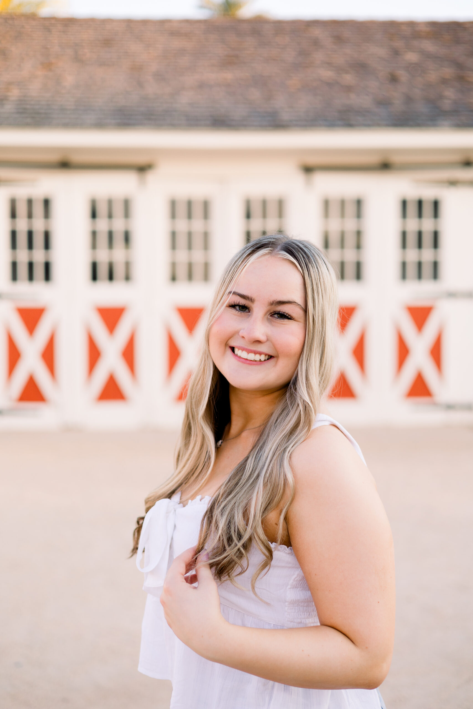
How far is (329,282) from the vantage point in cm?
140

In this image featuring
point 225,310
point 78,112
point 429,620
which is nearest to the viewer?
point 225,310

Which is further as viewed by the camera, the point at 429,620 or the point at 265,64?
the point at 265,64

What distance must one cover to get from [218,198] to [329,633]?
24.0 ft

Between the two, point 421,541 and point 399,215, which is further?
point 399,215

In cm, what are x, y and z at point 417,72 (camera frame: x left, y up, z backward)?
(-236, 366, -870)

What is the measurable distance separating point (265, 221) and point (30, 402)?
3.57 meters

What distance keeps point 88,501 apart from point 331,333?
4.19m

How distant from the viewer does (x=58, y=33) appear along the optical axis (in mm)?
9484

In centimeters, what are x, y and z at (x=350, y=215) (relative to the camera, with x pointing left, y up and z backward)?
(-140, 170, -818)

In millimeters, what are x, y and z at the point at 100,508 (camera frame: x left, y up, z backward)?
(1014, -1154, -4996)

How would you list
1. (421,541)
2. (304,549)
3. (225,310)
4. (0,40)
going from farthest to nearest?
(0,40) > (421,541) > (225,310) > (304,549)

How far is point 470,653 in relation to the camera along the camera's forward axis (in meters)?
2.90

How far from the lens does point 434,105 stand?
793 cm

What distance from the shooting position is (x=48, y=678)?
2.72m

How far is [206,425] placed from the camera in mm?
1629

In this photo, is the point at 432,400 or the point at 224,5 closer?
the point at 432,400

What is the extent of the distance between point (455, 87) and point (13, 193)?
18.3 ft

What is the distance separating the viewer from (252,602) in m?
1.31

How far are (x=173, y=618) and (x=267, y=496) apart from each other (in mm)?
270

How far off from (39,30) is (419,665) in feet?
31.6

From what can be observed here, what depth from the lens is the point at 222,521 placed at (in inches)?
49.5

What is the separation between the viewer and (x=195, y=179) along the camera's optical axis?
795 centimetres
